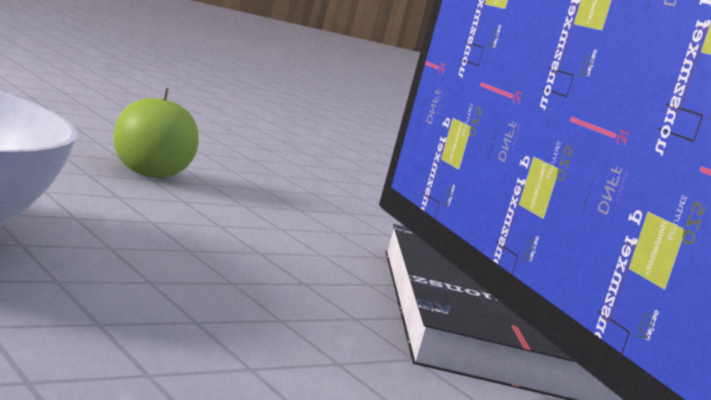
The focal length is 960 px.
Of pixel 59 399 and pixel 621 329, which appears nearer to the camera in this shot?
pixel 621 329

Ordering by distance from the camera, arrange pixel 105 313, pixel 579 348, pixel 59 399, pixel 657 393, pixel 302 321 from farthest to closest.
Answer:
pixel 302 321
pixel 105 313
pixel 59 399
pixel 579 348
pixel 657 393

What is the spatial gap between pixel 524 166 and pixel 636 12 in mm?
67

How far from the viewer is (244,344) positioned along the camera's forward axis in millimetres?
484

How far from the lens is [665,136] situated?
0.895 ft

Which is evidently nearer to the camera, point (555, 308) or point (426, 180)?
point (555, 308)

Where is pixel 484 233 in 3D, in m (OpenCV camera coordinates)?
(0.047, 0.012, 0.353)

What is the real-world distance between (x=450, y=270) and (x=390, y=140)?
0.70 meters

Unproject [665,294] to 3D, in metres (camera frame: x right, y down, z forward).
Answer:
(0.084, 0.026, 0.263)

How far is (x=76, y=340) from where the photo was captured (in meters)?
0.44

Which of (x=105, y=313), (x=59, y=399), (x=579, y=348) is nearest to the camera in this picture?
(x=579, y=348)

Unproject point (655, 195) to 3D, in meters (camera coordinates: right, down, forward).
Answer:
(0.085, -0.001, 0.273)

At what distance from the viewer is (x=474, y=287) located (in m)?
0.61

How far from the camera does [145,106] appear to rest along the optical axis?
747 mm

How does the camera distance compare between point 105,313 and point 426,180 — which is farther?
point 105,313

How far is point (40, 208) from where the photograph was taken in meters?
0.62

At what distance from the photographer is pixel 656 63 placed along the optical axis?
0.28m

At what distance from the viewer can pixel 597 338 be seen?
0.29 meters

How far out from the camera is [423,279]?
59.9cm

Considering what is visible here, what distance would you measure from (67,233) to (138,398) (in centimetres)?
21.0

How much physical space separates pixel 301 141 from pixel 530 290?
0.82 m

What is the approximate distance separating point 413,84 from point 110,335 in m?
0.18

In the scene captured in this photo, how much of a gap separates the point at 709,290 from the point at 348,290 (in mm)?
380
